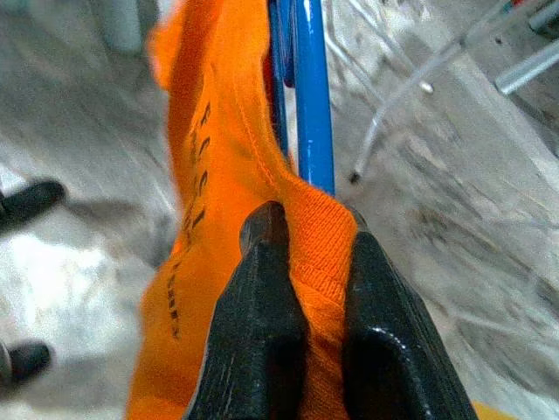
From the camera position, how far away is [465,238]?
3.943ft

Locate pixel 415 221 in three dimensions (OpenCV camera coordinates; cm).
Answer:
(43.7, 5.1, 112.7)

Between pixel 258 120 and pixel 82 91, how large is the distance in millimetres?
920

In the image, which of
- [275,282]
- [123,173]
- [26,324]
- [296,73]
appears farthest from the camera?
[123,173]

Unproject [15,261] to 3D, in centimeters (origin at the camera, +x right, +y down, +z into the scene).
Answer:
(-52.1, 10.9, 69.6)

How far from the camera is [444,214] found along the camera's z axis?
3.905 ft

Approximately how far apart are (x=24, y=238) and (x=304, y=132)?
0.813 meters

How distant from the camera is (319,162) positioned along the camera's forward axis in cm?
8.8

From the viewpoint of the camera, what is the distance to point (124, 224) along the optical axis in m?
0.795

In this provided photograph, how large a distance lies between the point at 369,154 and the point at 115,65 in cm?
76.6

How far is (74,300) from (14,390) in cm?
17.4

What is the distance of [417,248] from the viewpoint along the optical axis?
1.102 m

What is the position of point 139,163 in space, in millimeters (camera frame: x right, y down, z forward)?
(-336, -102, 849)

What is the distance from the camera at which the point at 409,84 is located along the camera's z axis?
973mm

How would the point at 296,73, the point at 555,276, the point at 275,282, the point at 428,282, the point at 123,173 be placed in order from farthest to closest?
1. the point at 555,276
2. the point at 428,282
3. the point at 123,173
4. the point at 296,73
5. the point at 275,282

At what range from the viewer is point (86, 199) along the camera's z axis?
2.557ft

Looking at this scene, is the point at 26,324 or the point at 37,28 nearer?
the point at 26,324

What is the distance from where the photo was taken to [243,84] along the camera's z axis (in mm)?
117

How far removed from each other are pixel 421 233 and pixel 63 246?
0.988 meters

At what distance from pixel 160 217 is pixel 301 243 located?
0.815m

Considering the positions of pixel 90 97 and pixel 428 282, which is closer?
pixel 90 97

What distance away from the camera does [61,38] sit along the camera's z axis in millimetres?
877
